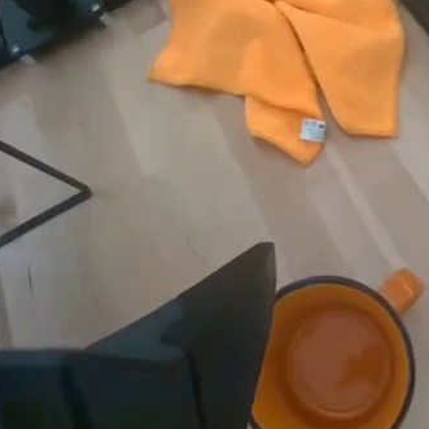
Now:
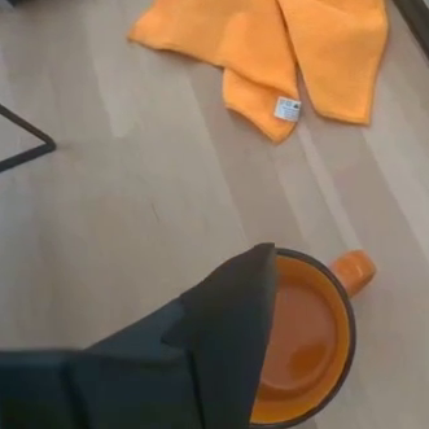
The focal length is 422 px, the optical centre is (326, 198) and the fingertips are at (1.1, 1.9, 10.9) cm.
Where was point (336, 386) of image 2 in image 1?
[401, 414]
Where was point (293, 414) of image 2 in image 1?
out of view
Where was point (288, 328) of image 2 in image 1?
[337, 351]
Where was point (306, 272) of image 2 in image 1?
[352, 297]
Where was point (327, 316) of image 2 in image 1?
[380, 340]
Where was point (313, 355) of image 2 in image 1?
[369, 379]
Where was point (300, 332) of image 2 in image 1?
[352, 356]
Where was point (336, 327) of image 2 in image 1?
[391, 349]
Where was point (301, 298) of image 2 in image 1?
[351, 323]
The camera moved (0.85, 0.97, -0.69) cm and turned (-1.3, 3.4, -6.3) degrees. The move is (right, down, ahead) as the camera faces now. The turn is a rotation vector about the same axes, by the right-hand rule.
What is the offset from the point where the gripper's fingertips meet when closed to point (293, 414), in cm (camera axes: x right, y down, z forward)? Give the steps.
In image 1: out of view, so can't triangulate
Depth by eye ~ 26.6 cm
Right of the camera = (x - centre x) * depth / focal length = (293 - 326) * 26.6 / 422 = -2.1 cm
Down from the camera = (y - centre y) * depth / focal length = (414 - 198) * 26.6 / 422 = 13.6 cm
Offset = (right, down, depth) - fingertips = (-2.1, 13.6, 26.6) - (1.1, 1.9, 10.9) = (-3.2, 11.7, 15.7) cm
Is that point where the fingertips would close? no
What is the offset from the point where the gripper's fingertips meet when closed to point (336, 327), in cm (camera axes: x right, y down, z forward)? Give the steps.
In image 1: (391, 349)
Lens distortion: small
Without the rotation = (391, 349) rotated by (1.3, -3.4, 6.3) degrees = (349, 342)
Shift in y = 342 - 327 = 15 px
Pixels from centre = 342 - 198 = 144 px
Depth = (focal length * move down - pixels from centre * move ahead) / shift = (422 * 0.97 - 144 * (-0.69)) / 15 = (409.34 - (-99.36)) / 15 = 508.7 / 15 = 33.9 cm
Right of the camera = (x - centre x) * depth / focal length = (336 - 326) * 33.9 / 422 = 0.8 cm
Down from the camera = (y - centre y) * depth / focal length = (327 - 198) * 33.9 / 422 = 10.4 cm
Offset = (right, down, depth) - fingertips = (0.8, 10.4, 33.9) - (1.1, 1.9, 10.9) = (-0.3, 8.5, 23.0) cm
Is that point where the fingertips would close? no
